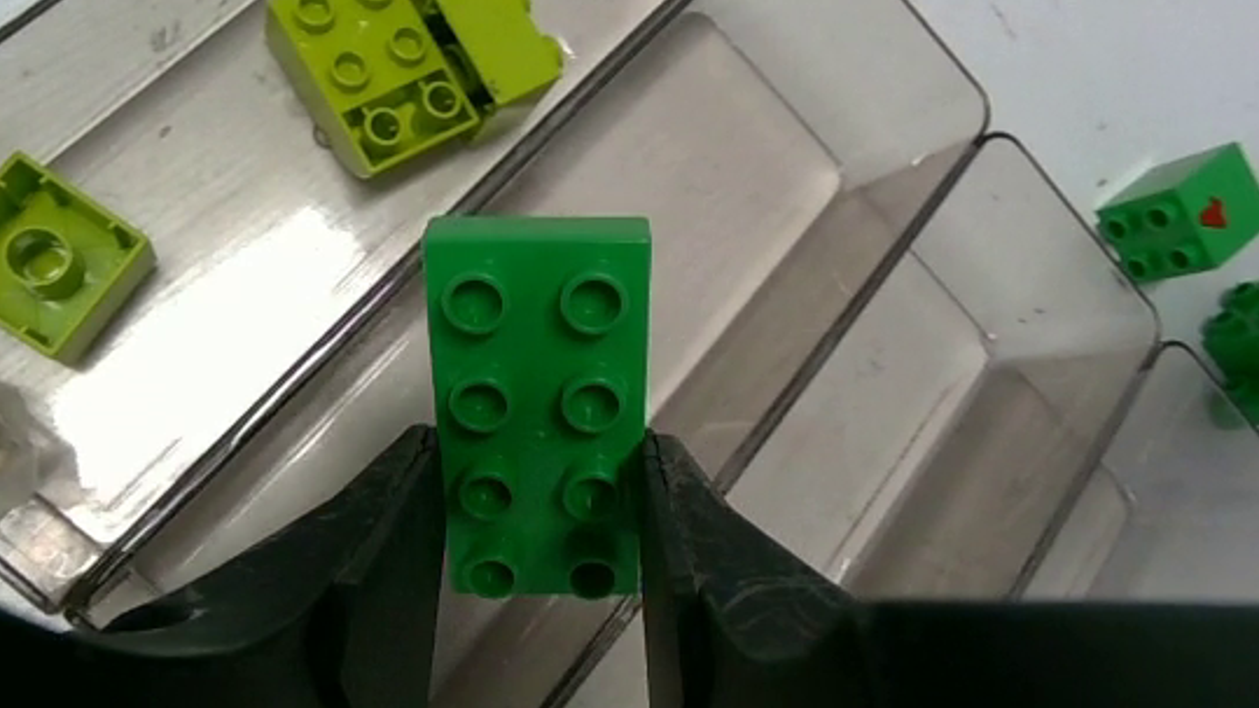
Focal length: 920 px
The nearer to the camera, of the green square brick at <1194, 211> and the small green brick at <536, 295>, is the small green brick.
A gripper closing on the small green brick at <536, 295> needs an opening of about 3.0 centimeters.
